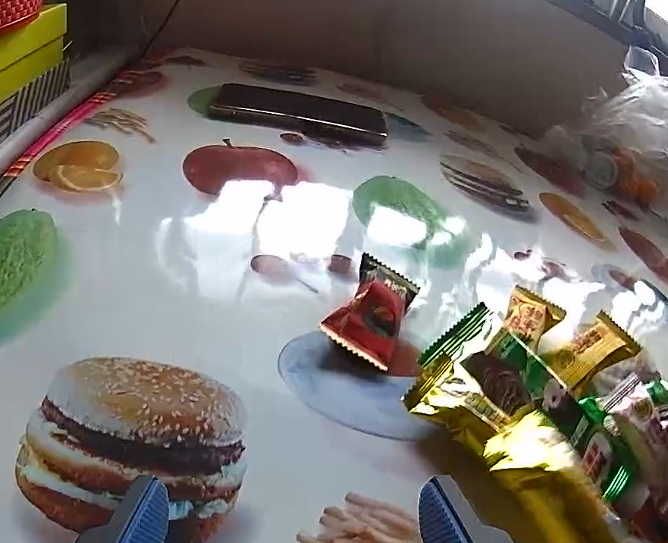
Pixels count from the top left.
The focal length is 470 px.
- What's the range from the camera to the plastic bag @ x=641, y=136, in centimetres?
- 48.3 cm, roughly.
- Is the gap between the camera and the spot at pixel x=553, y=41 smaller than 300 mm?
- no
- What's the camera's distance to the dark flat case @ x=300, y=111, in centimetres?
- I'd say 41.9 cm.
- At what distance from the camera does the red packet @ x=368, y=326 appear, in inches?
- Depth: 8.9 in.
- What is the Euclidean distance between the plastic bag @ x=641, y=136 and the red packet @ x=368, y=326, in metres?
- Best guess: 0.502 m.
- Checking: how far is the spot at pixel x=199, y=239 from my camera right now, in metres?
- I'd estimate 0.261 m.
